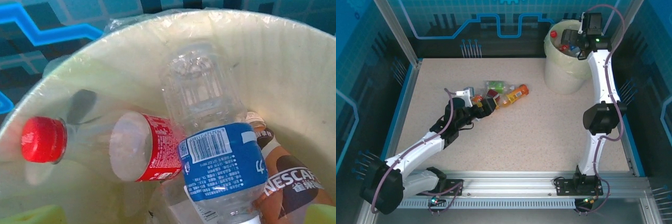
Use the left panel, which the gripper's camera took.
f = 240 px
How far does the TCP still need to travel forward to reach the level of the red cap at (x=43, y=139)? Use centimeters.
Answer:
6.6 centimetres
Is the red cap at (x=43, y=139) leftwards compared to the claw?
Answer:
yes
